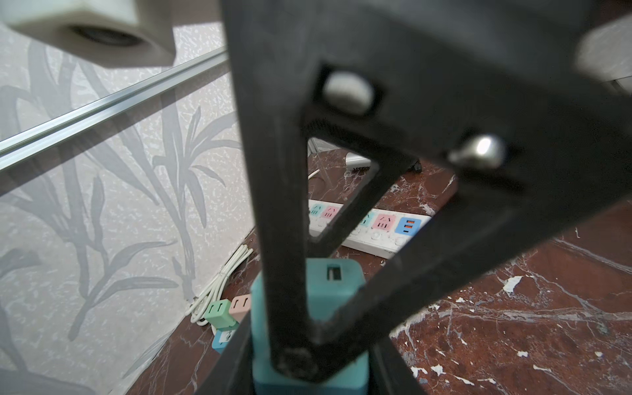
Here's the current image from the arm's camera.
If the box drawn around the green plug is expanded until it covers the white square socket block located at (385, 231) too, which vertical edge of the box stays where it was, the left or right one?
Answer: Left
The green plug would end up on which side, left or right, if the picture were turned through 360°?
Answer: Left
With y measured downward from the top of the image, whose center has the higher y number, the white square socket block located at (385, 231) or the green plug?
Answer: The green plug
